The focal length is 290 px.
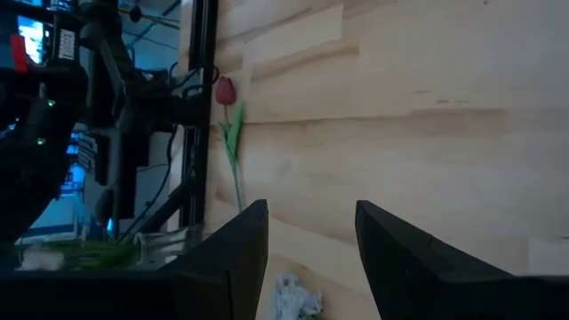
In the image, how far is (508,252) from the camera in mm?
212

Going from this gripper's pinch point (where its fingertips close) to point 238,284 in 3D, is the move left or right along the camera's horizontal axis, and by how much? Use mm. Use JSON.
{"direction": "left", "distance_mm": 21}

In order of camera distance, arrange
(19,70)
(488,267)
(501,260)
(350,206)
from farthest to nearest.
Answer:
(19,70)
(350,206)
(501,260)
(488,267)

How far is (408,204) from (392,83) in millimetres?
118

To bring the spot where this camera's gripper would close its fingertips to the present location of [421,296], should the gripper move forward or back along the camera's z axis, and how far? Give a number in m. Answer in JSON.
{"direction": "back", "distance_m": 0.044}

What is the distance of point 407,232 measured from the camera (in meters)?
0.078

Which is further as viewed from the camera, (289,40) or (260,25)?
(260,25)

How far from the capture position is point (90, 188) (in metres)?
1.014

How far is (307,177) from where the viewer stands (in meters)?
0.366

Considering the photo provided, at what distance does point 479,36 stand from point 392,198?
0.508 ft

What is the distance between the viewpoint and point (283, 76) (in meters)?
0.406

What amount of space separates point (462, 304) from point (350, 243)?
27.2 centimetres

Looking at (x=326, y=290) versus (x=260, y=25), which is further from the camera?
(x=260, y=25)

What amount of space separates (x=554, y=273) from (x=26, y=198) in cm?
49.1

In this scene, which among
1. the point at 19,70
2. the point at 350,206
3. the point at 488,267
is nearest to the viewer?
the point at 488,267

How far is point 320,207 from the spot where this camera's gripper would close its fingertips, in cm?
24.4

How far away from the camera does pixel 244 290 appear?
2.75 inches

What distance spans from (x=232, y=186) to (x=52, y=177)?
0.802ft

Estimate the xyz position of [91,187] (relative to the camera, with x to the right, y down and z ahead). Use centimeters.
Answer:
(-68.1, 8.8, 100.1)

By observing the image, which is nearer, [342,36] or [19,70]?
[342,36]

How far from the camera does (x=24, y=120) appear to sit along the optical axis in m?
0.371

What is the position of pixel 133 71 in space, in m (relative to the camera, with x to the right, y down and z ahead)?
(-0.280, -0.165, 0.527)

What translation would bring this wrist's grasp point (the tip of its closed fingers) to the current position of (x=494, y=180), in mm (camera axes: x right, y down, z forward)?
(149, -4, 111)

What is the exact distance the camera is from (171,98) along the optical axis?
527 mm

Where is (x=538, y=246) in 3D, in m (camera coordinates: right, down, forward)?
(0.175, 0.059, 0.200)

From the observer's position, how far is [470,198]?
0.760 feet

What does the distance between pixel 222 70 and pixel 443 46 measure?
0.387m
